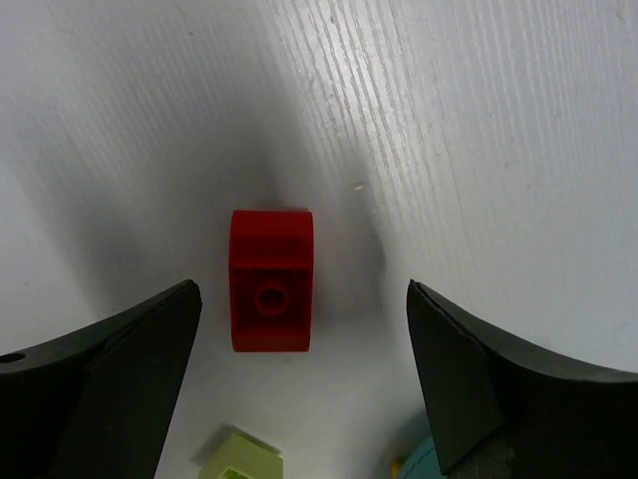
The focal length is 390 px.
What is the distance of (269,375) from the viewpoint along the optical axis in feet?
0.622

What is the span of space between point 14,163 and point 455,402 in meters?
0.173

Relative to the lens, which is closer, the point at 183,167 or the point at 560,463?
the point at 560,463

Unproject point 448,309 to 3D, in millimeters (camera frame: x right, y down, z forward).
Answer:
(37, 19, 112)

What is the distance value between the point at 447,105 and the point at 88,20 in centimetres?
13.3

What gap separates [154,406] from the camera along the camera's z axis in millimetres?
107

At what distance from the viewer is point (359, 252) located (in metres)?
0.171

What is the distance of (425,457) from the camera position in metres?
0.182

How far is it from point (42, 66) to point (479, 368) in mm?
169

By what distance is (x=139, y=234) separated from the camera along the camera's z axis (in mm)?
161

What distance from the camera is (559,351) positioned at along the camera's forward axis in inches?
7.80

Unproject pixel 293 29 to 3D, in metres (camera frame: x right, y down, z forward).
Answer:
(-0.009, -0.077, 0.139)

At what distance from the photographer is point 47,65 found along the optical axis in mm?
137

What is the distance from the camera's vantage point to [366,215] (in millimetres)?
165

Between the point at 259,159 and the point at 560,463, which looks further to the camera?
the point at 259,159

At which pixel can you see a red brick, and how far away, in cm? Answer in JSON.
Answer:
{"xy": [271, 280], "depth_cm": 14.9}

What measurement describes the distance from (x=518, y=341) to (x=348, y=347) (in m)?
0.107

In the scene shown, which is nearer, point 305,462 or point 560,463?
point 560,463
